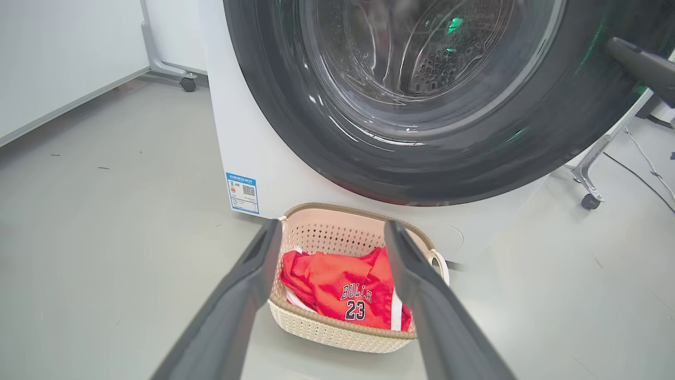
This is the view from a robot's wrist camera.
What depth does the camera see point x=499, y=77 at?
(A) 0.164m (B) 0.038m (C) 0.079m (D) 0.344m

D

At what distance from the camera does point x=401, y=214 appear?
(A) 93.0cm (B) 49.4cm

B

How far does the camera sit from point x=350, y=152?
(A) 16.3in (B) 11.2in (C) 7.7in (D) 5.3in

A

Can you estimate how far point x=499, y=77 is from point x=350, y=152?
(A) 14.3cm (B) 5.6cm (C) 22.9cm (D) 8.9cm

C

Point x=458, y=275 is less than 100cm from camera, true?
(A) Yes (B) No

A

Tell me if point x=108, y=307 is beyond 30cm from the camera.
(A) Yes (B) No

A

